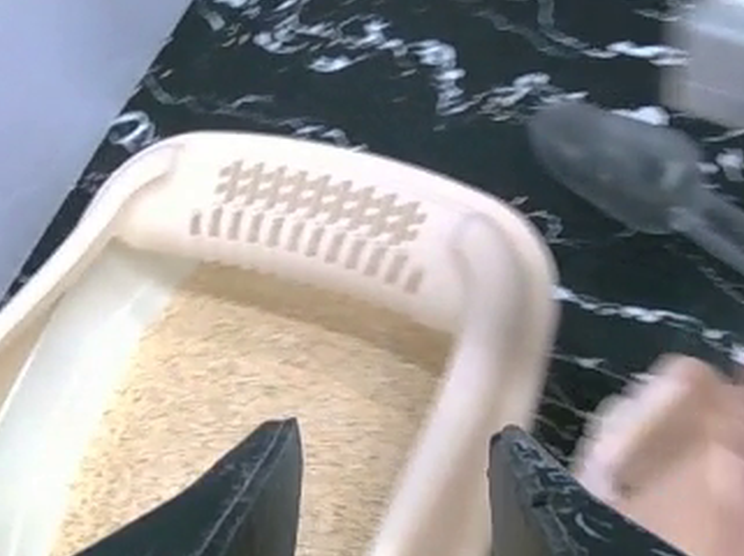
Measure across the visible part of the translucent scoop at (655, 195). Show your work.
Actual size ~ 6.1 cm
Opposite edges: (640, 229), (683, 134)
Apparent size = sqrt((683 - 640)**2 + (229 - 134)**2) = 104 px
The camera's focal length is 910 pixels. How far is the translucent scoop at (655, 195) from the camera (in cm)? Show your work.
Distance from the camera = focal length * actual size / apparent size = 910 * 6.1 / 104 = 53.4 cm
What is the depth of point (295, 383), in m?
0.537
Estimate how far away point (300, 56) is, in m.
0.649
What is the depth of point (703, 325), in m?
0.517
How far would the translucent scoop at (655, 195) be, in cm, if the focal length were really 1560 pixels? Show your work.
Distance from the camera = focal length * actual size / apparent size = 1560 * 6.1 / 104 = 91.5 cm
